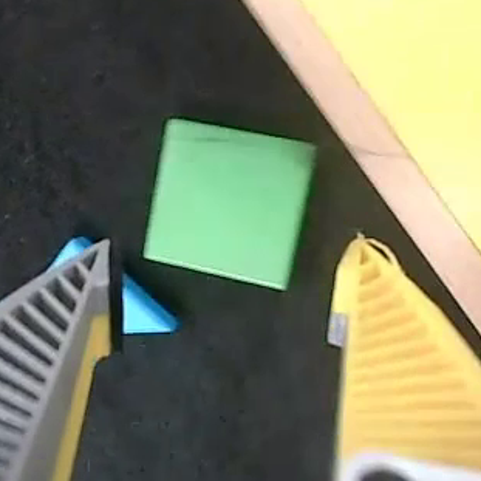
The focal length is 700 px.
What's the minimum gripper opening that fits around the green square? 3.6 cm
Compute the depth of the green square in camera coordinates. 16.6 cm
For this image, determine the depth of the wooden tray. 16.0 cm
